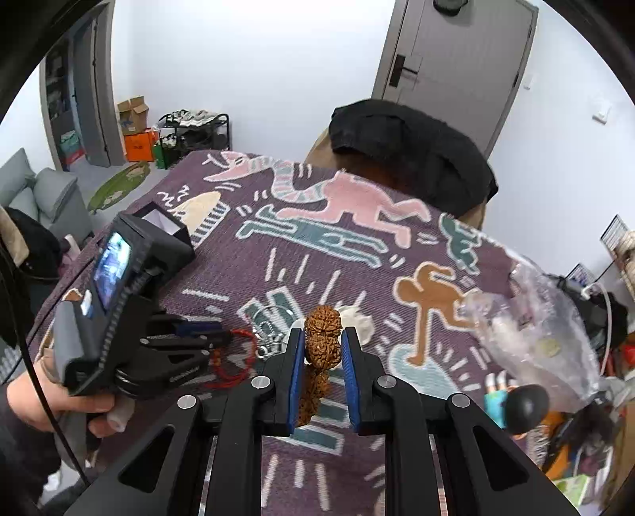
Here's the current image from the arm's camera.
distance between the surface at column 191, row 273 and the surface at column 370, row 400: 302 millimetres.
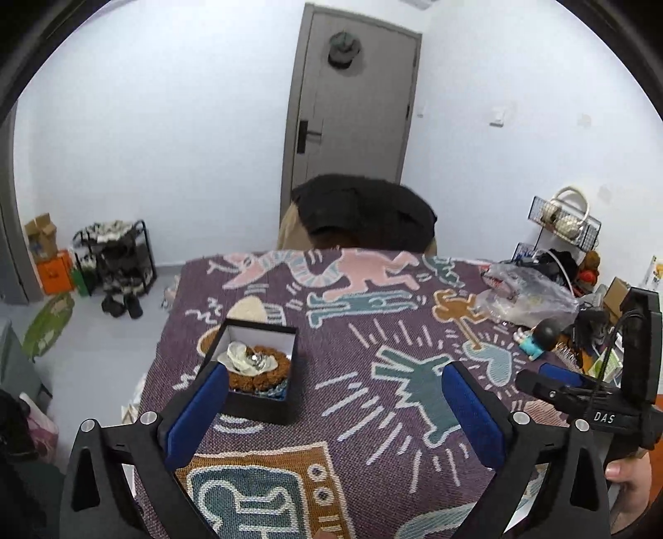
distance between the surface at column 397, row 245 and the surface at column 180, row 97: 1616 millimetres.
